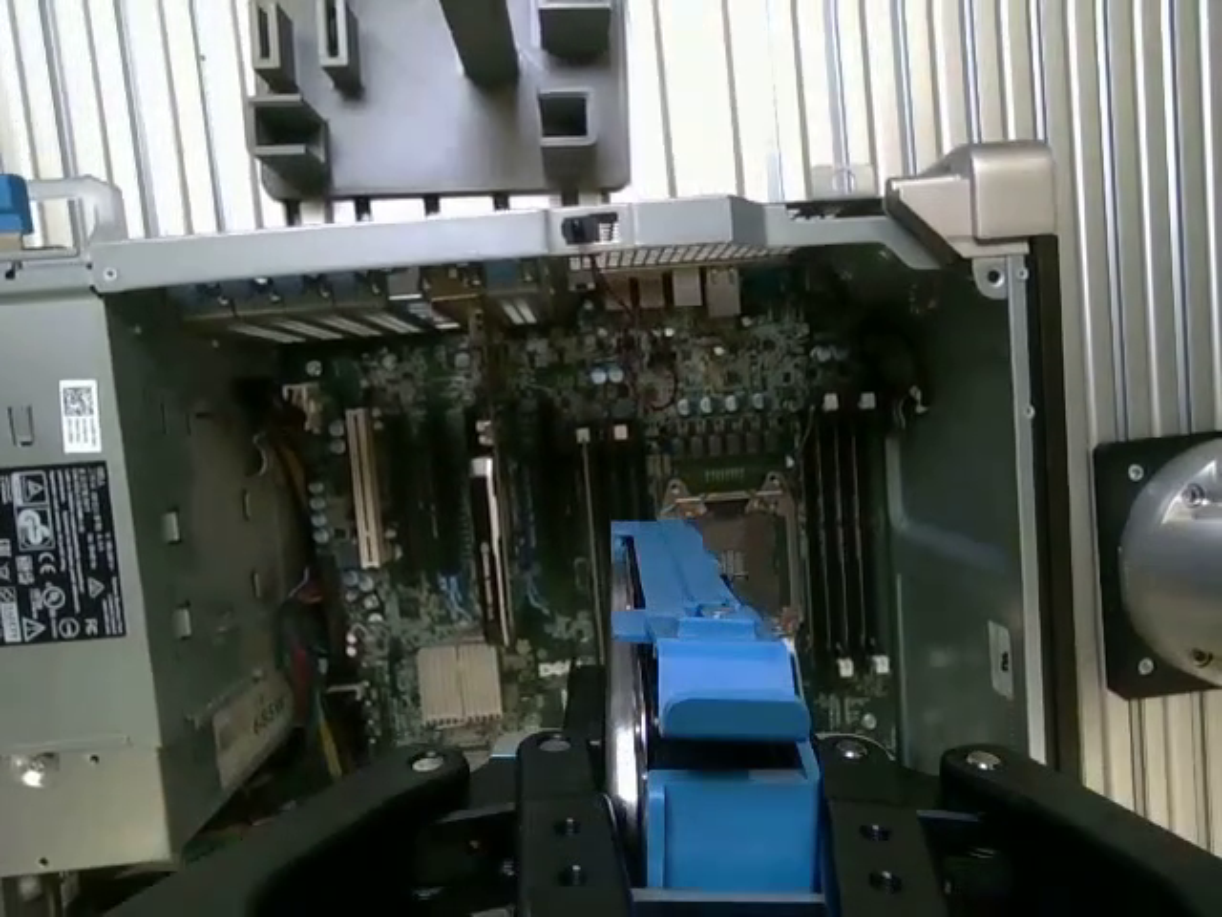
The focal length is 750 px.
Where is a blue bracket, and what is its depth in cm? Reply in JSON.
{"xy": [14, 195], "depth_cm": 26.0}
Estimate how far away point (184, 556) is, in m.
0.298
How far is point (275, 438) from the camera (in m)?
0.381
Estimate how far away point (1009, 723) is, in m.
0.315
